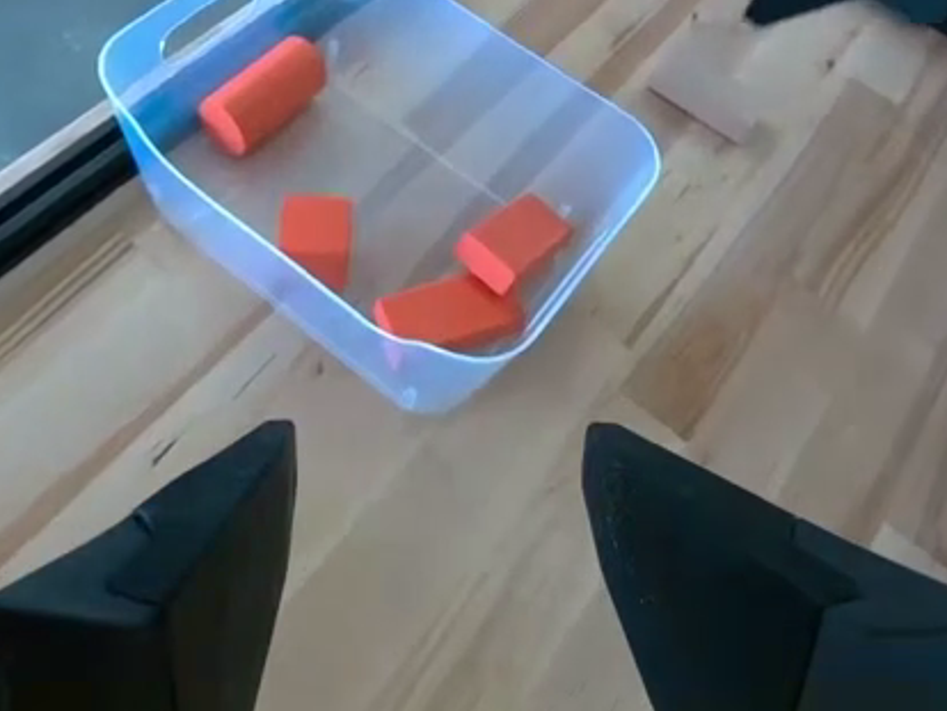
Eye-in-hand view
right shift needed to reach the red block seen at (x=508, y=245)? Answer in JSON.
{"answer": true}
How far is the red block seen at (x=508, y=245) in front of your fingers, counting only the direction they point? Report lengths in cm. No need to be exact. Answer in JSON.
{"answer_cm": 22}
